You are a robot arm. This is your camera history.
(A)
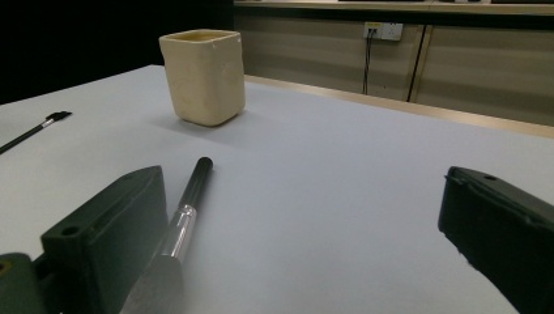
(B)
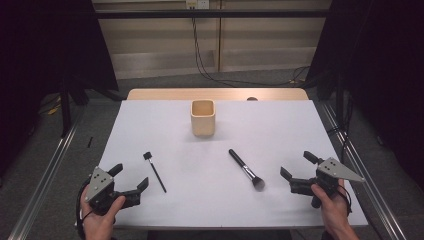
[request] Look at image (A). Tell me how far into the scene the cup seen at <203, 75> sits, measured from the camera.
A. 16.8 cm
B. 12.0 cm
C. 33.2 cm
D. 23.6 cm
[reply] C
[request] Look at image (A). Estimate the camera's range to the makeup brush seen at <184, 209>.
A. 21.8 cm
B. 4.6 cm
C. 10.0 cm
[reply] A
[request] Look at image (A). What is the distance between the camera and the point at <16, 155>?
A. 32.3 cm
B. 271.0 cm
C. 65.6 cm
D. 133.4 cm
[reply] A
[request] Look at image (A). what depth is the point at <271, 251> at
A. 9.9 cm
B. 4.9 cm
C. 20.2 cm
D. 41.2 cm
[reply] C
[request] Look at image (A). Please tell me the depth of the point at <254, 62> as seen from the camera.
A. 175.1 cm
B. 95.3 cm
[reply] A
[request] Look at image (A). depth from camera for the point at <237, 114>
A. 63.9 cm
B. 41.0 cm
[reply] B
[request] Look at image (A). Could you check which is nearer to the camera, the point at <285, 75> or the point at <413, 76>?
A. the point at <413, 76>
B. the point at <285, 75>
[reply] A
